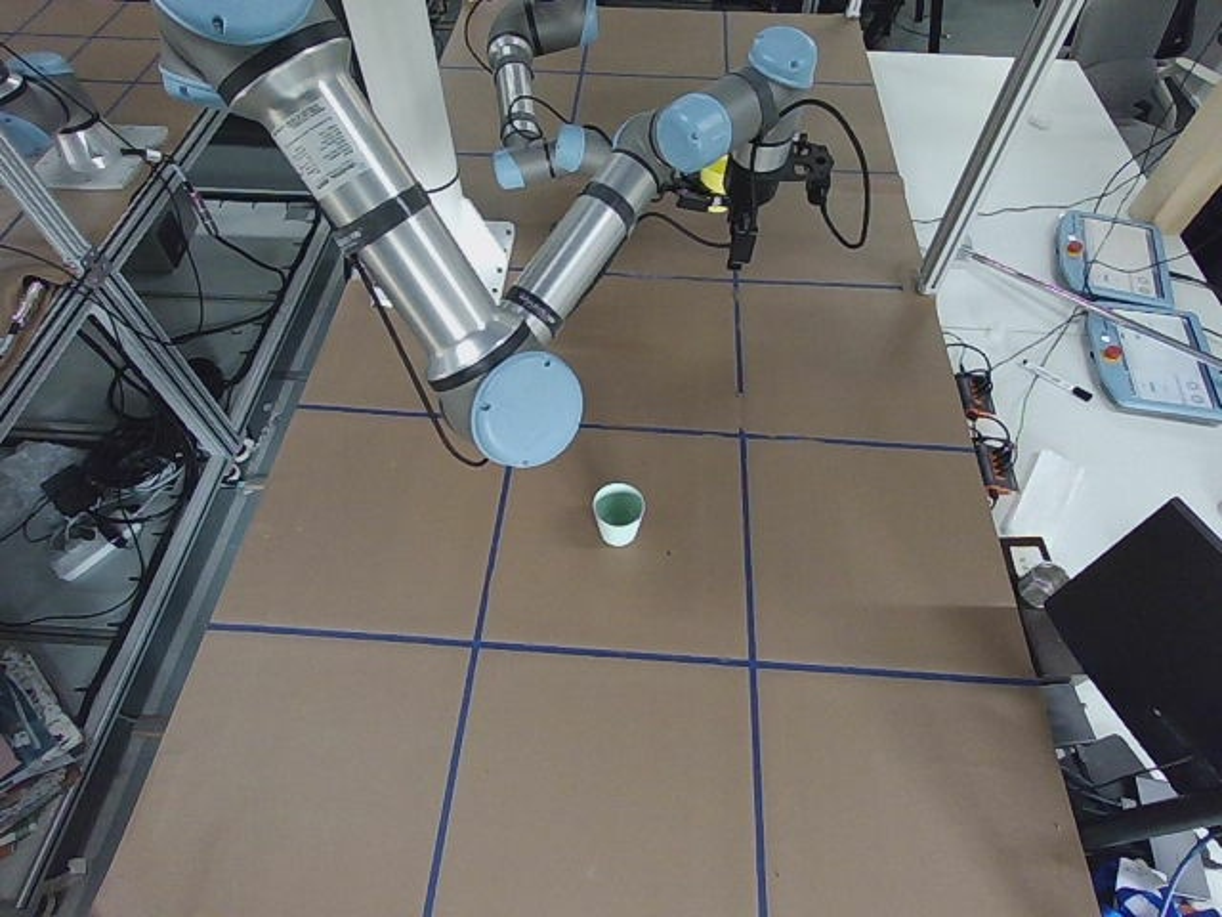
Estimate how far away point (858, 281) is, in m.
1.469
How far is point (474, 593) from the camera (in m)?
1.068
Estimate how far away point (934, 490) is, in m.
1.175
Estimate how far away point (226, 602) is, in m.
1.059
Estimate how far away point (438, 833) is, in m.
0.888
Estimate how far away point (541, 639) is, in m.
1.028
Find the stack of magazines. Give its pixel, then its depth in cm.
(41, 742), 152.2 cm
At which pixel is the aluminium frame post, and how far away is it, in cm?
(1049, 33), 101.6 cm
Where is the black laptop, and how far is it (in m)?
(1146, 614), 0.823 m
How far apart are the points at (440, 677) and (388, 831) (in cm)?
19.7
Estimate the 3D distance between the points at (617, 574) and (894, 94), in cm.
178.7
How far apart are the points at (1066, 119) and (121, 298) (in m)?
2.539
